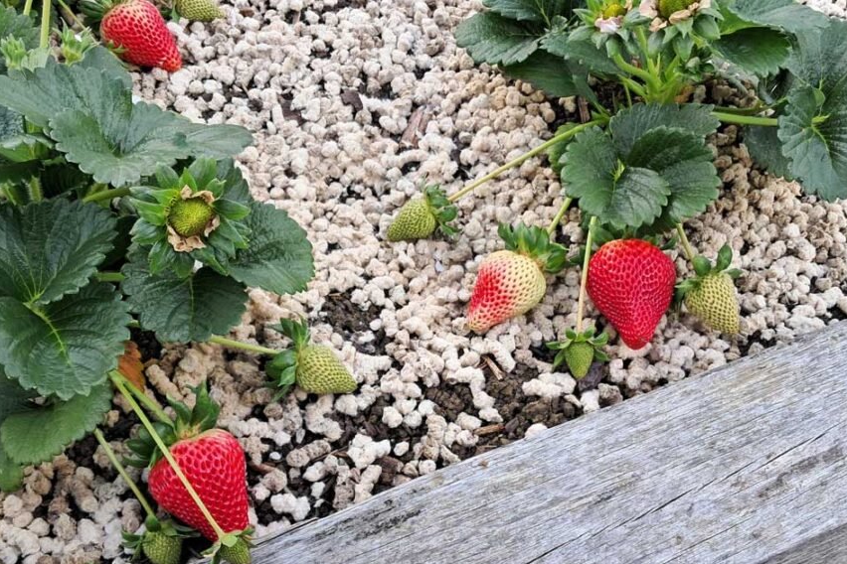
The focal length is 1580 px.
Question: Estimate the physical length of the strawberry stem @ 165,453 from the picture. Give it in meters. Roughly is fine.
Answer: Estimated 0.07m.

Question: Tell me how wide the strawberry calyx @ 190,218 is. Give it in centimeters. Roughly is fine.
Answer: Approximately 4cm.

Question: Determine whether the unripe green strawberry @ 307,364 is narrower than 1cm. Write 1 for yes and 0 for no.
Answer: 0

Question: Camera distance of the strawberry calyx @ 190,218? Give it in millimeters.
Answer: I'd say 489mm.

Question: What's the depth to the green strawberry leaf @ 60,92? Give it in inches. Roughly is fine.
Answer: 20in from the camera.

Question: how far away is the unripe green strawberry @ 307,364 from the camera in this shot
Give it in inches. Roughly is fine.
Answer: Roughly 22in from the viewpoint.

